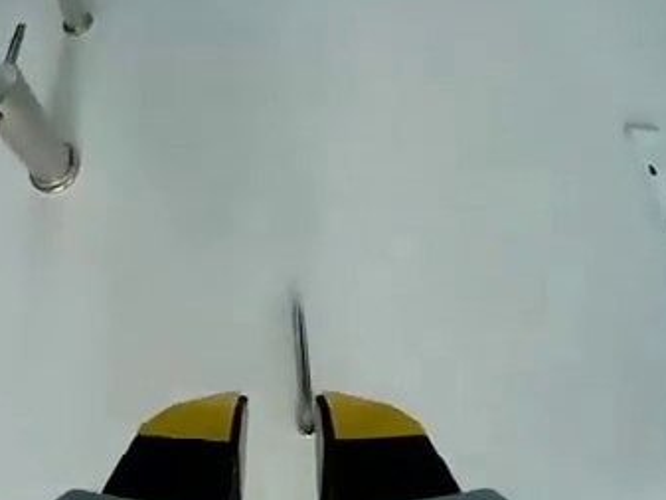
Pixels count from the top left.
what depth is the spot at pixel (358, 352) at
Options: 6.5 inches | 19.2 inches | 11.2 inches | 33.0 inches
6.5 inches
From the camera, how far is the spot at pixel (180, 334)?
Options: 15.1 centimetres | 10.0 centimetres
15.1 centimetres
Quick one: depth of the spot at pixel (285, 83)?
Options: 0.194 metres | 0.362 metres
0.194 metres
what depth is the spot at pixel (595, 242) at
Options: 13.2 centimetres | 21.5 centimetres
21.5 centimetres
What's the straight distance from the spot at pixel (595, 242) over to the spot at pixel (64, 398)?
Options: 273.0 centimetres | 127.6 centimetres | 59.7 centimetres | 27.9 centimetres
27.9 centimetres
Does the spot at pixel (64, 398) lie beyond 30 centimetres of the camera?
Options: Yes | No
No
